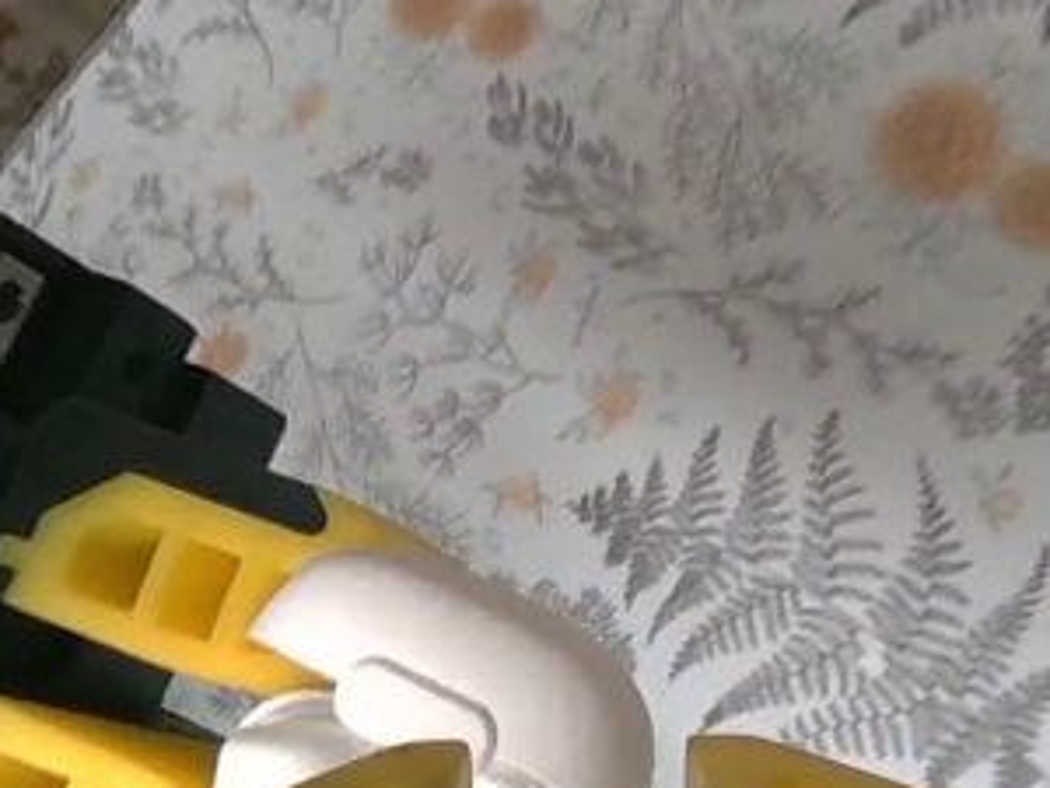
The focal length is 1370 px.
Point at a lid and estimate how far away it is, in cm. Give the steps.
Position in the image: (432, 649)
Opposite edges: (270, 606), (648, 723)
Span in the image = sqrt((648 - 270)**2 + (723 - 606)**2) = 396 px
Real span ~ 4.1 cm
Depth = focal length * real span / span in the image = 1370 * 4.1 / 396 = 14.2 cm
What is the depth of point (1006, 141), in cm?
41.9
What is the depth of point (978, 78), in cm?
43.1
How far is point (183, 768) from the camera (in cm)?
16.0
